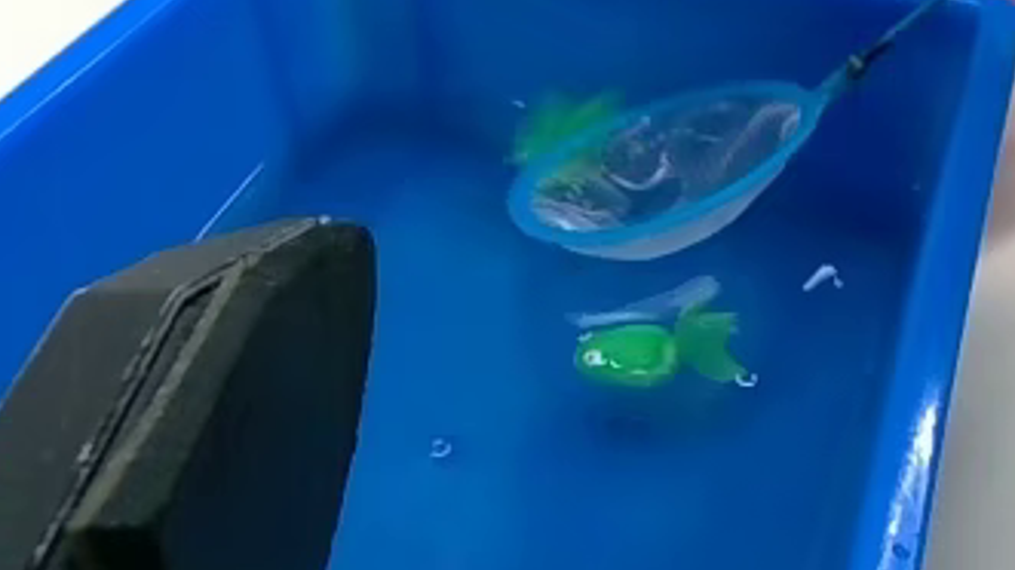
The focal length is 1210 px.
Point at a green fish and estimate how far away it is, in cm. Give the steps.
Location: (633, 353)
Edges: (574, 355), (727, 345)
Size in the image = √((727 - 574)² + (355 - 345)²) = 153 px
Actual size ≈ 3.3 cm
Depth = focal length · actual size / size in the image = 1210 · 3.3 / 153 = 26.1 cm
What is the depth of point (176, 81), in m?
0.263
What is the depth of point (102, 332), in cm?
6.6
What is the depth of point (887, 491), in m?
0.138
